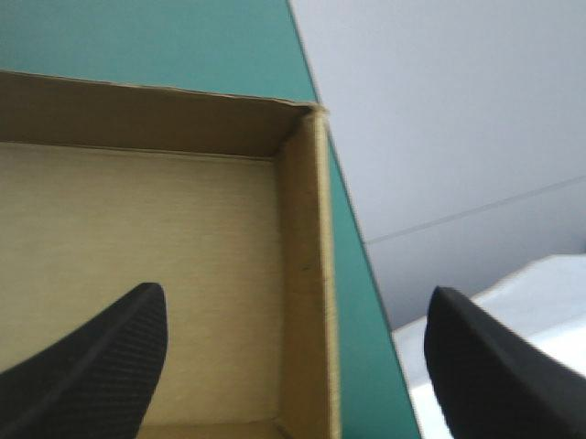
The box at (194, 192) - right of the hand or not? No
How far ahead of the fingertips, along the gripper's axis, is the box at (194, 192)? 190mm
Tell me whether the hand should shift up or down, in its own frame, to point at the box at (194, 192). Down
